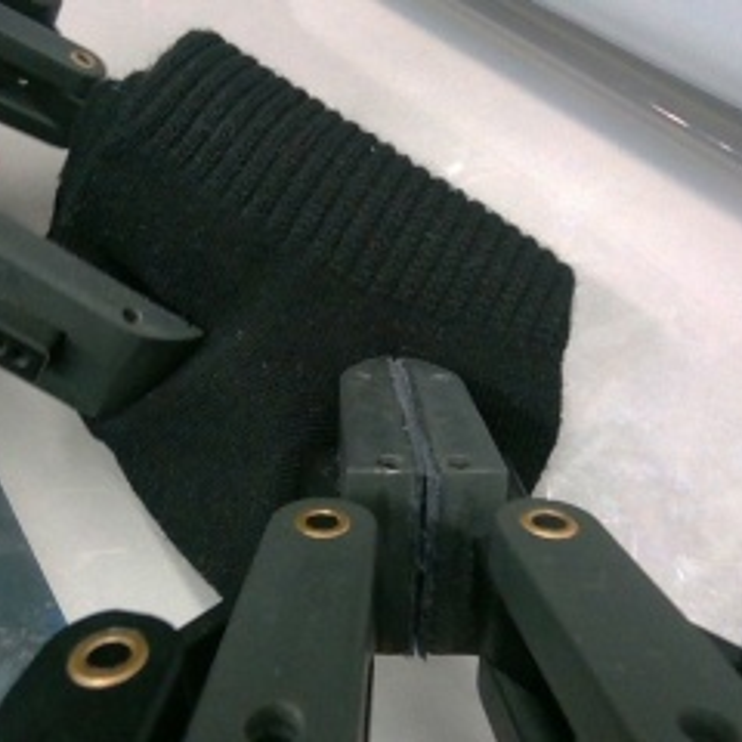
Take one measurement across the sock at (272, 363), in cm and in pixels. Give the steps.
Real span ≈ 6.9 cm
Edge pixels: (168, 527), (405, 158)
Span in pixels = √((405 - 168)² + (527 - 158)²) = 439 px
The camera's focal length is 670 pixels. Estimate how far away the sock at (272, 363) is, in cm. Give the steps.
Depth = focal length × real span / span in pixels = 670 × 6.9 / 439 = 10.5 cm
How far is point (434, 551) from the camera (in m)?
0.073
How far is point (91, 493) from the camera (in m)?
0.141
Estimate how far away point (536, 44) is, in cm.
17.8
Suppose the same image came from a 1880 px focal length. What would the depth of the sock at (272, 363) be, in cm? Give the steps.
Depth = focal length × real span / span in pixels = 1880 × 6.9 / 439 = 29.5 cm
